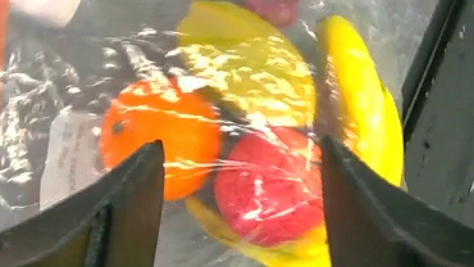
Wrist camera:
1. How far left or right of the fingertips is the orange at 153,109? Use a full sentence.
The lateral shift required before the jaws line up with the orange at 153,109 is 5.2 cm to the left.
2. Check whether the small red fruit at 269,182 sits less than 30 cm away from the jaw tips. (yes/no)
Yes
3. The orange at 153,109 — how far ahead of the fingertips along the approach axis? Use a full sentence.
In the gripper's forward direction, the gap from the tips to the orange at 153,109 measures 9.6 cm.
